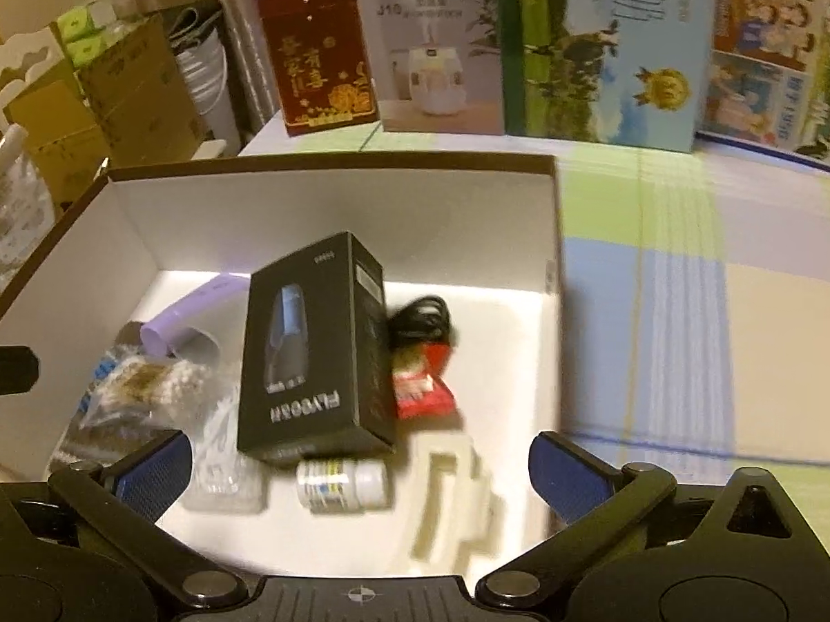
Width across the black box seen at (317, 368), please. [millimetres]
85 millimetres.

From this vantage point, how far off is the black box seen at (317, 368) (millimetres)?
270 millimetres.

